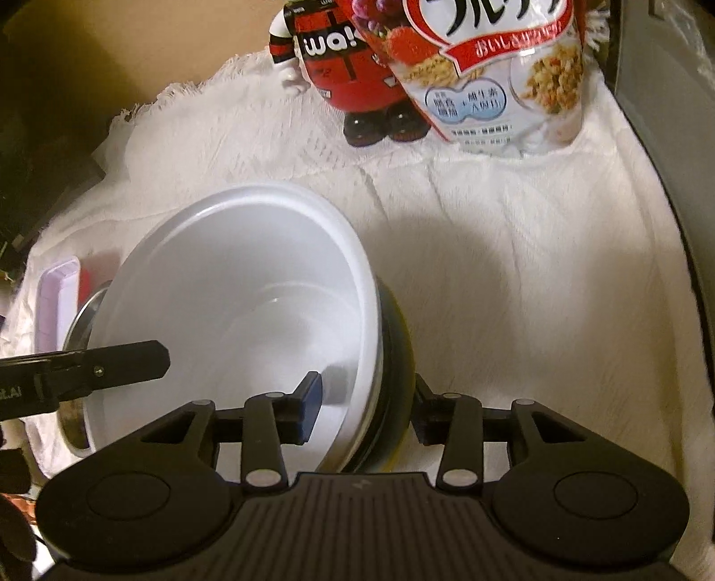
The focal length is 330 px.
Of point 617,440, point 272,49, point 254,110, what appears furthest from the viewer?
point 254,110

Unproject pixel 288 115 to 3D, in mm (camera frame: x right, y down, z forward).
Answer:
(-84, -211, 329)

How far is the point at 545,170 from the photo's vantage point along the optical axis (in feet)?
0.720

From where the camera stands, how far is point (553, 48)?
15.6 cm

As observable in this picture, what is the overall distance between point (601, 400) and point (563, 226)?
0.120 meters

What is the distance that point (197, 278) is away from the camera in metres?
0.140

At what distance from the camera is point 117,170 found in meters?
0.387

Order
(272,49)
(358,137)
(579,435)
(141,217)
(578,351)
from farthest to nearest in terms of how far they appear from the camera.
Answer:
(141,217) > (358,137) > (272,49) > (578,351) > (579,435)

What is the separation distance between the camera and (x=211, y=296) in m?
0.145

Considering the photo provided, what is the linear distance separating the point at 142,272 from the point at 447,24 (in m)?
0.230

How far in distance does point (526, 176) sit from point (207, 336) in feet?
0.805

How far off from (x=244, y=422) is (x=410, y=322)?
15.0cm

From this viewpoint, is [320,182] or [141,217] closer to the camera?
[320,182]

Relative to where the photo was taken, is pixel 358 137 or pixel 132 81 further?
pixel 132 81

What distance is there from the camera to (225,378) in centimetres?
15.6

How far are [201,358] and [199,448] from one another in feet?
0.321

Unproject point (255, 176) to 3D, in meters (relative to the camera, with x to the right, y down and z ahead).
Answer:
(-0.116, -0.137, 0.331)

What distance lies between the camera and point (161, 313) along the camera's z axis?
13.7 centimetres

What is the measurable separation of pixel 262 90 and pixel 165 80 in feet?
0.606

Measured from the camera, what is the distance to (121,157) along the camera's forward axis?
1.247 ft

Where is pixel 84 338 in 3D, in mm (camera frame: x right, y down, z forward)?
(-305, 40, 268)

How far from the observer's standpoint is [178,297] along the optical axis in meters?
0.139

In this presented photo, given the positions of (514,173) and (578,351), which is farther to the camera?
(514,173)
